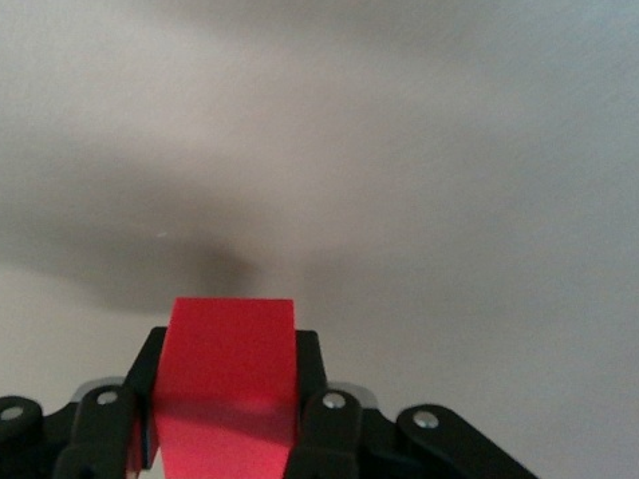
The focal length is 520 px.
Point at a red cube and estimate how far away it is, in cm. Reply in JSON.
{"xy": [228, 387], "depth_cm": 11.8}
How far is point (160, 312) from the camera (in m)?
0.183
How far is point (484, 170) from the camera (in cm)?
15.1
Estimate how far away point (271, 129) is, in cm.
14.9
